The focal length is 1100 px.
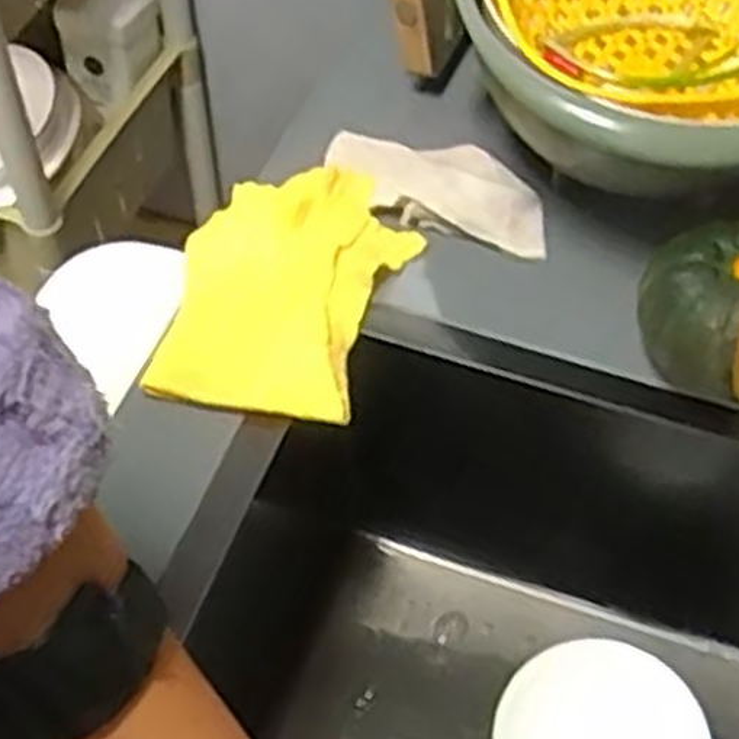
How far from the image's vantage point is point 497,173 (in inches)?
27.21

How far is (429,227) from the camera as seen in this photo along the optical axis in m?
0.67

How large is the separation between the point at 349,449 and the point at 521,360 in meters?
0.18

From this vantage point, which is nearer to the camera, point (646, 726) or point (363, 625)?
point (646, 726)

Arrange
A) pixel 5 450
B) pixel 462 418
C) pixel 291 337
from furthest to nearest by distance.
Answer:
pixel 462 418, pixel 291 337, pixel 5 450

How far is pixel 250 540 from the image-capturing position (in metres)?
0.79

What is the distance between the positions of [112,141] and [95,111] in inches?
1.74

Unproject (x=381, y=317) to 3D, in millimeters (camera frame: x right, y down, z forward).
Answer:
(7, -31, 647)

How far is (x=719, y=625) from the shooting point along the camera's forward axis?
2.365 feet

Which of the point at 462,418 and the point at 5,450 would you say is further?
the point at 462,418

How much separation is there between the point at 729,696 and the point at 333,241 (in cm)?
39.7

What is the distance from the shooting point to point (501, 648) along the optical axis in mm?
742

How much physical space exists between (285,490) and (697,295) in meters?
0.34

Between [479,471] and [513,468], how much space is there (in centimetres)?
2.5

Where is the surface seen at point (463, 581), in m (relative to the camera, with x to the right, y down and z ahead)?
(0.065, 0.146, 0.757)

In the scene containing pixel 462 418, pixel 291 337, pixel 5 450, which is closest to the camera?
pixel 5 450

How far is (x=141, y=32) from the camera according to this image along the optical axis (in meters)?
1.16

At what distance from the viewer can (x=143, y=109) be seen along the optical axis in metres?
1.24

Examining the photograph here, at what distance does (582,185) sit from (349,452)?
0.794 feet

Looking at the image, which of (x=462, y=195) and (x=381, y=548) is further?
(x=381, y=548)

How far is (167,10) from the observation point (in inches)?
46.29

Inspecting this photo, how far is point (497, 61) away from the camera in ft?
1.94

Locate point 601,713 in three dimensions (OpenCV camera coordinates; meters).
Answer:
(0.137, 0.203, 0.646)
